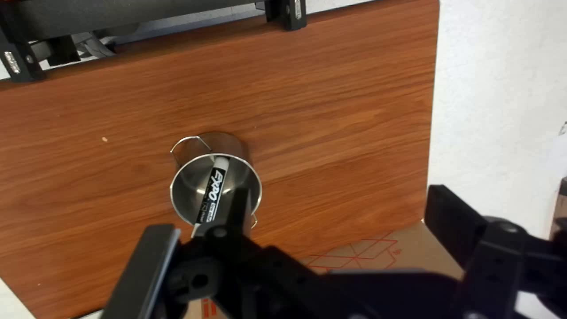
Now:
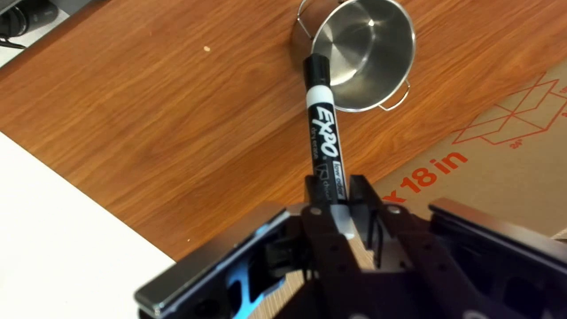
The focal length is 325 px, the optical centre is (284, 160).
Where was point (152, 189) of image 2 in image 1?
[16, 232]
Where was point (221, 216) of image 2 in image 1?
[78, 271]
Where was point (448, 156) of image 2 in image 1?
hidden
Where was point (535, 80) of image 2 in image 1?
[382, 235]
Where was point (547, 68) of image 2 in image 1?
[392, 228]
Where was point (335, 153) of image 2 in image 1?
moved
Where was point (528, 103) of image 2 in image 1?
[369, 253]
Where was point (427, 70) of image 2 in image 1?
[293, 204]
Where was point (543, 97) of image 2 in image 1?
[381, 251]
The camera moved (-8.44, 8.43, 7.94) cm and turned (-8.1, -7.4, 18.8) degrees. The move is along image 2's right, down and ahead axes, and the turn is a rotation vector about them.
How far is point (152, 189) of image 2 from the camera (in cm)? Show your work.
In image 1: (16, 232)
Lens distortion: small
Without the rotation = (16, 232) rotated by (8.1, 7.4, -18.8) degrees = (112, 248)
Parallax in y = 248 - 189 = 59 px
Pixels from centre = 248 - 160 = 88 px
Depth = (focal length * move down - pixels from centre * move ahead) / parallax = (325 * 8.43 - 88 * 7.94) / 59 = (2739.75 - 698.72) / 59 = 2041.03 / 59 = 34.6 cm
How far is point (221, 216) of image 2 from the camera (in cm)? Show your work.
In image 1: (78, 271)
Lens distortion: small
Without the rotation = (78, 271) rotated by (8.1, 7.4, -18.8) degrees = (174, 264)
Parallax in y = 264 - 216 = 48 px
Pixels from centre = 264 - 160 = 104 px
Depth = (focal length * move down - pixels from centre * move ahead) / parallax = (325 * 8.43 - 104 * 7.94) / 48 = (2739.75 - 825.76) / 48 = 1913.99 / 48 = 39.9 cm
